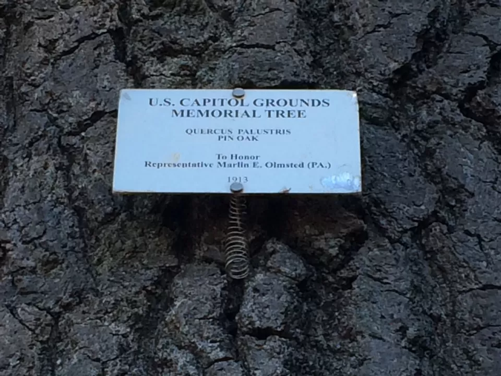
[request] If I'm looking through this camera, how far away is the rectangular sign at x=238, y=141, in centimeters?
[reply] Approximately 87.6 cm.
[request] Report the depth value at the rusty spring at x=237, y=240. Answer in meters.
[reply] Estimated at 0.875 m.
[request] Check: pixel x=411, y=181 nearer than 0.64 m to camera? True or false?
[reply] false
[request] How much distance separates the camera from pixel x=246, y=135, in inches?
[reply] Its depth is about 34.6 in.
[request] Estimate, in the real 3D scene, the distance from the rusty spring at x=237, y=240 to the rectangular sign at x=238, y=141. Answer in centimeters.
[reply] Looks like 7.0 cm.
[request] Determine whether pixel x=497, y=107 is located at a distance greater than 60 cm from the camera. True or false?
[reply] true
